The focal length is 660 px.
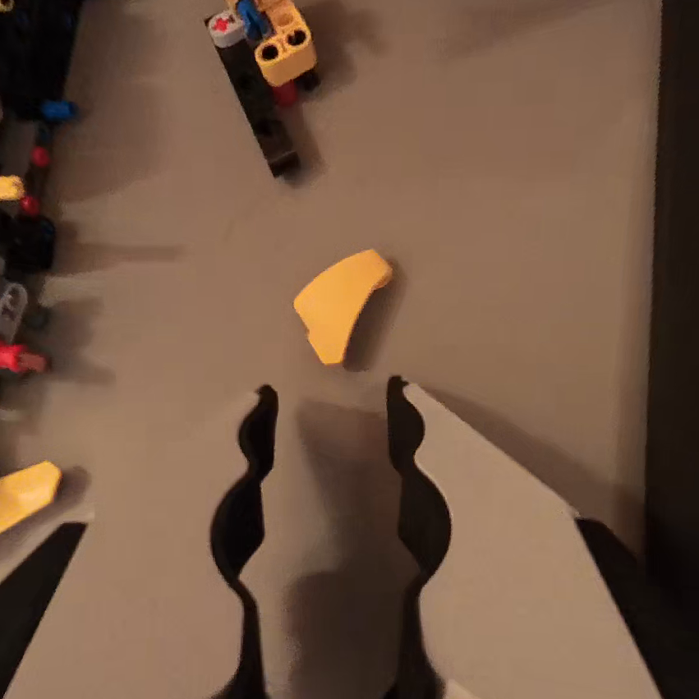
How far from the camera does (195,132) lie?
7.98 inches

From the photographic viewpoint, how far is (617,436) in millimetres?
147

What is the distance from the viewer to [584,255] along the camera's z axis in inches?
6.50

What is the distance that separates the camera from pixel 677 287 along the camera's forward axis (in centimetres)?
14.3

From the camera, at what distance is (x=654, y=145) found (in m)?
0.173

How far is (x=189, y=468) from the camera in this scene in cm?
10.3

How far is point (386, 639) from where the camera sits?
13.9 cm

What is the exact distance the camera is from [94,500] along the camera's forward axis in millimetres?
165
